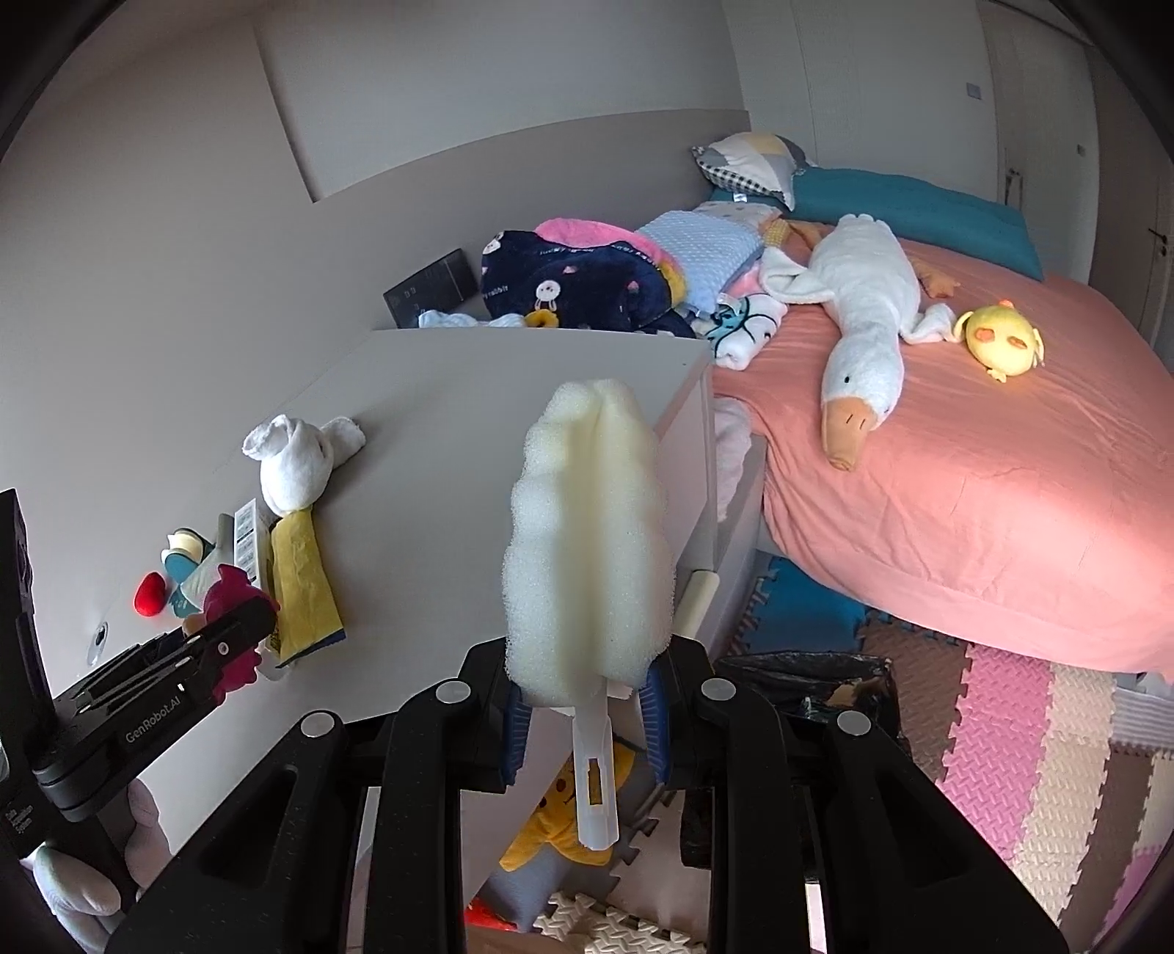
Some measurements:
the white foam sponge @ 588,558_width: 33 mm
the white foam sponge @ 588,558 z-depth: 93 mm
